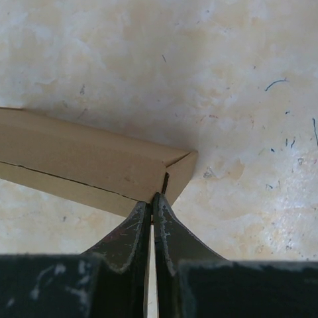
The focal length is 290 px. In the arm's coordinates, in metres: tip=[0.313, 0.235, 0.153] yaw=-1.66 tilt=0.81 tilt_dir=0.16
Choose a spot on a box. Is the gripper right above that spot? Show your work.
Box: at (32, 156)
Spot straight below the gripper: (183, 175)
Gap right in the picture ≈ -0.069 m
Gap up in the picture ≈ 0.022 m
Picture right, in the arm's axes = (cos(yaw), sin(yaw)) = (cos(-1.66), sin(-1.66)) = (-0.089, -0.996)
Picture up, in the arm's axes = (-sin(yaw), cos(yaw)) = (0.996, -0.089)
Move = gap right × picture right + gap up × picture up = -0.069 × (-0.089, -0.996) + 0.022 × (0.996, -0.089) = (0.028, 0.067) m
New position = tip + move = (0.313, 0.235) + (0.028, 0.067) = (0.341, 0.302) m
Distance to move = √(0.028² + 0.067²) = 0.073 m
Lined up (within 0.02 m)? 0.073 ≥ 0.02, so no
